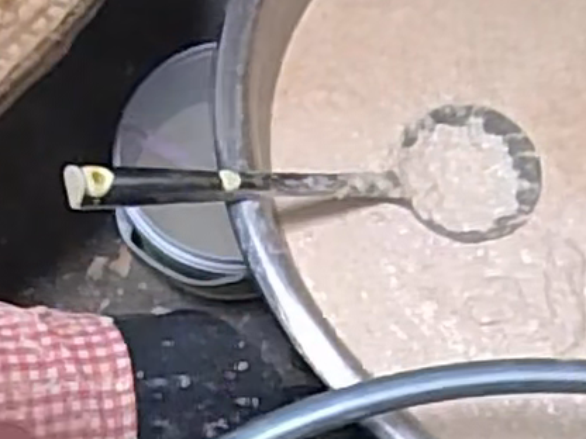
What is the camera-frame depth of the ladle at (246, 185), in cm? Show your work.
Opposite edges: (71, 209), (540, 164)
Actual size across the view: about 32.1 cm
Apparent size = sqrt((540 - 71)^2 + (209 - 164)^2) = 471 px
Focal length: about 960 px
Distance from the camera = focal length * actual size / apparent size = 960 * 32.1 / 471 = 65.4 cm
